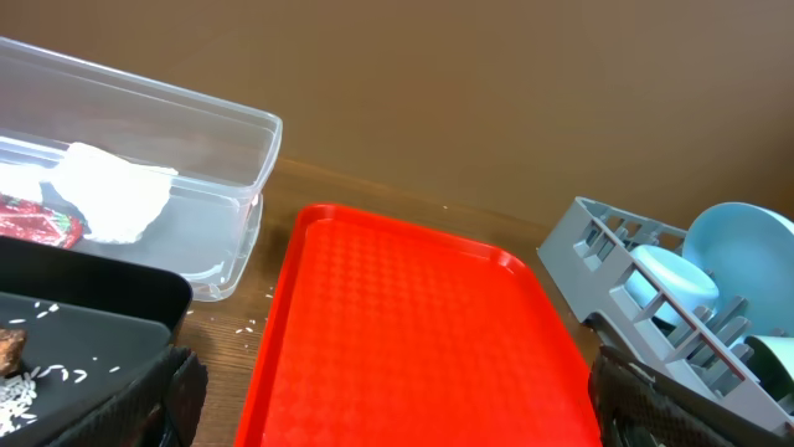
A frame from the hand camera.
[request] Compute the depth of the red wrapper in camera coordinates.
A) 30.0 centimetres B) 49.2 centimetres
[reply] A) 30.0 centimetres
[request] Relative to the gripper, how far over to the left or right is the red wrapper?
A) 27.4 centimetres left B) 27.4 centimetres right
[reply] A) 27.4 centimetres left
